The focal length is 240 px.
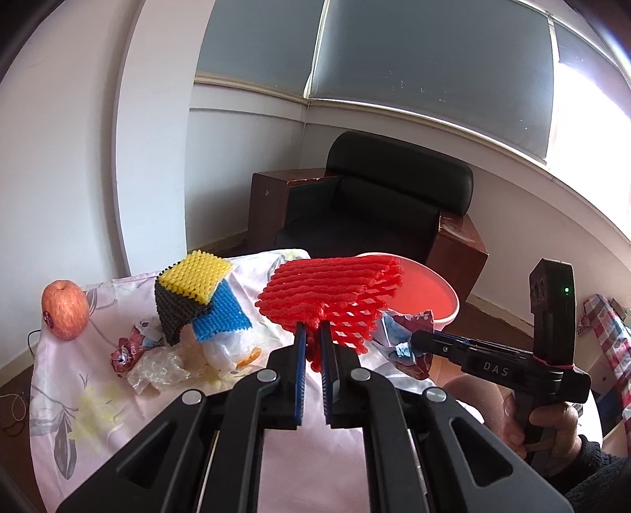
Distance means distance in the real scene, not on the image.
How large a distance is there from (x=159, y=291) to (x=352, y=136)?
131.0 centimetres

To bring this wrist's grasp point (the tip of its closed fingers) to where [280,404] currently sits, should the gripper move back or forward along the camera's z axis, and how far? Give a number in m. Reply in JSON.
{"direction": "back", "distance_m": 0.062}

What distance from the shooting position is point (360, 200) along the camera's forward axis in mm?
1183

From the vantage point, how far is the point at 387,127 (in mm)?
1196

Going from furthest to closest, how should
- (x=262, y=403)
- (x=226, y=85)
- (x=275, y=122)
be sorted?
(x=275, y=122) → (x=226, y=85) → (x=262, y=403)

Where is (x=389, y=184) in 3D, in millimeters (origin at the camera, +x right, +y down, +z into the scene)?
(388, -423, 1151)

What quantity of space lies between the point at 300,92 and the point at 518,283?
6.127 feet

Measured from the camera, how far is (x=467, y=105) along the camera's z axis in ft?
2.96

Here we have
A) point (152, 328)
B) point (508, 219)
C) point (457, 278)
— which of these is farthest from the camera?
point (508, 219)

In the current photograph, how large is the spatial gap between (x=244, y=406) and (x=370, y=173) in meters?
1.28

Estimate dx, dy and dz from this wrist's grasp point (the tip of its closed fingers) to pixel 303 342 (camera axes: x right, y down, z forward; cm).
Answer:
(-0.4, -0.2, -2.8)

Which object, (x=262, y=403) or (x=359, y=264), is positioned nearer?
(x=262, y=403)

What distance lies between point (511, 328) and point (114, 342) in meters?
1.88

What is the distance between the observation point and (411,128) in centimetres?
112.3

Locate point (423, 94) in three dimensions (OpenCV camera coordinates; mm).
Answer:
(629, -982, 1015)

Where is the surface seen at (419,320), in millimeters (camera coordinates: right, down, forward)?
(106, 53, 223)

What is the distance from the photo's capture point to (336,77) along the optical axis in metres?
1.23

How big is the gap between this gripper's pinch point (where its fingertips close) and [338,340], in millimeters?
15

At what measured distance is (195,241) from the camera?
122.5 cm

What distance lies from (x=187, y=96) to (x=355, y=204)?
92.5 cm

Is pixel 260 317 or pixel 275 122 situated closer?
pixel 260 317

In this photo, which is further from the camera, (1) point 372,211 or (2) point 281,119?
(2) point 281,119

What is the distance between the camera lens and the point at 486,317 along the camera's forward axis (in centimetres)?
125.5

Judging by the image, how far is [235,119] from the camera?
105.3 centimetres

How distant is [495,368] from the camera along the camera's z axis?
123mm

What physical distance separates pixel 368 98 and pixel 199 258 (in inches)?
58.01

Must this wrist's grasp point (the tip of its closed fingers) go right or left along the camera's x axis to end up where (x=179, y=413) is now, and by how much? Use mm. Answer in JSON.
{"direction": "left", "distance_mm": 40}
